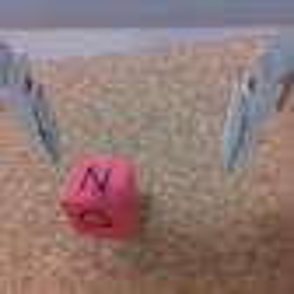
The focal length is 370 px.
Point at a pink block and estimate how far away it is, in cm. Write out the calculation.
Position in the image: (103, 197)
Opposite edges: (101, 159), (101, 236)
Apparent size = 236 − 159 = 77 px
True size ≈ 4.7 cm
Depth = focal length × true size ÷ apparent size = 370 × 4.7 ÷ 77 = 22.6 cm
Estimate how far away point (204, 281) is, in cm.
20.1
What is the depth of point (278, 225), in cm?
22.0
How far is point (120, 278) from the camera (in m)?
0.21
